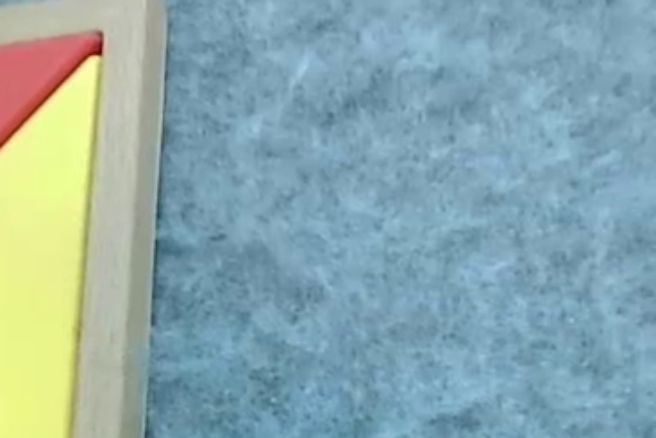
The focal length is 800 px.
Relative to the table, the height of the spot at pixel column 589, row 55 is 0.0 in.
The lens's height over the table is 5.6 in.
